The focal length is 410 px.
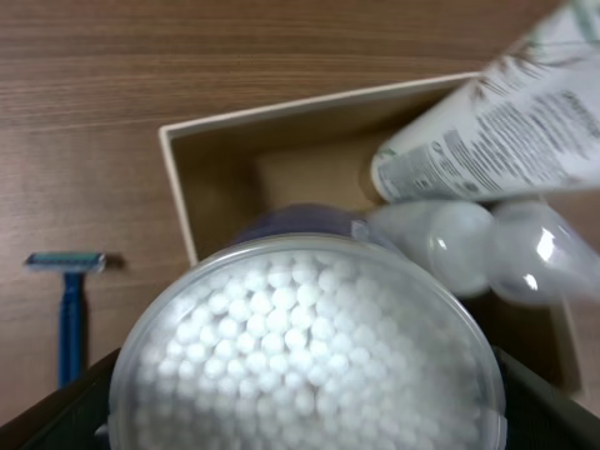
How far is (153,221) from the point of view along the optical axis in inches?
10.76

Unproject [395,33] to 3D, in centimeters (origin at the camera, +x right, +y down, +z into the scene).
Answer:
(7.5, -15.0, 31.3)

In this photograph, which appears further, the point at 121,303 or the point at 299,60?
the point at 299,60

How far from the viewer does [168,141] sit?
179 mm

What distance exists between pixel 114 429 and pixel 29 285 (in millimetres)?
222

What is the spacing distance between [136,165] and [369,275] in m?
0.23

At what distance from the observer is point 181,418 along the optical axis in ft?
0.27

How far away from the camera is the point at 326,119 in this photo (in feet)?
0.74

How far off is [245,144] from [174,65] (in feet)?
0.30

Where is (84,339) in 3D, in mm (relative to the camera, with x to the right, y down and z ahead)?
(-138, 73, 262)

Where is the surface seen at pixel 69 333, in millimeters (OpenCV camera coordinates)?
(-144, 68, 256)

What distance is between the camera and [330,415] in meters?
0.08

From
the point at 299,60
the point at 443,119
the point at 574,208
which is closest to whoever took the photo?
the point at 443,119

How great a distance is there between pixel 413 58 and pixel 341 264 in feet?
0.94

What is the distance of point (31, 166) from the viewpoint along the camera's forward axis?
26.0 cm

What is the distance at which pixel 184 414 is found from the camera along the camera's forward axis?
8.1cm

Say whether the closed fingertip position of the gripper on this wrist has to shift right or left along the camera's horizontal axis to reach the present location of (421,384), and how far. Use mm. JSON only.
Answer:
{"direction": "right", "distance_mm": 22}

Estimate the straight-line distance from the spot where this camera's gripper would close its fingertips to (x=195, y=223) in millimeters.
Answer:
118

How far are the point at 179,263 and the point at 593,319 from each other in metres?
0.35

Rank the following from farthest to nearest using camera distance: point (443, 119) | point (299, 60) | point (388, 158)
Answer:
1. point (299, 60)
2. point (388, 158)
3. point (443, 119)

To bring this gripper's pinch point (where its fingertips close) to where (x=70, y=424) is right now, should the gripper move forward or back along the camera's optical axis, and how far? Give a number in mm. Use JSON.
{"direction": "back", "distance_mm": 28}

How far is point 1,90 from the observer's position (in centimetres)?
25.8

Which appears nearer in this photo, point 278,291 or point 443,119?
point 278,291

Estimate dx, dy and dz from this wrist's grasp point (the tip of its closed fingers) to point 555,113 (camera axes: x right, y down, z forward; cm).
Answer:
(8.2, -7.0, 3.4)

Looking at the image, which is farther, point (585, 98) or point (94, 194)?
point (94, 194)

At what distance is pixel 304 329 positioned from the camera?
80 millimetres

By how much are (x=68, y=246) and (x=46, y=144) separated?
67mm
